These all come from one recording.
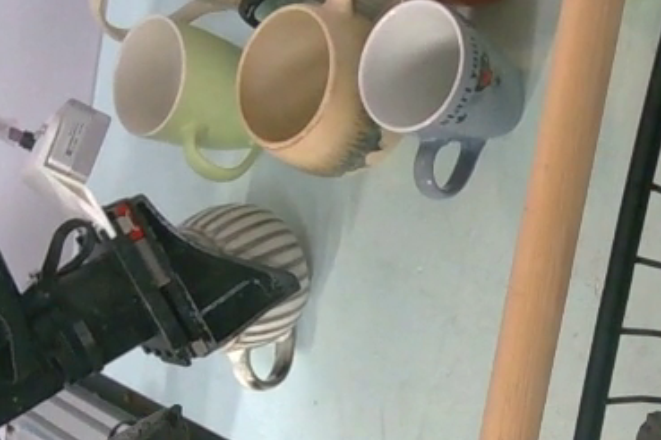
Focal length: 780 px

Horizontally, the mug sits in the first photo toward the right.
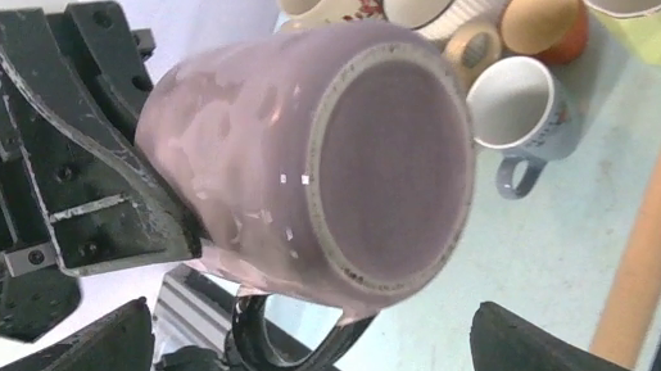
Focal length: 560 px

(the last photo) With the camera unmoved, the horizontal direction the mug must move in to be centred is left.
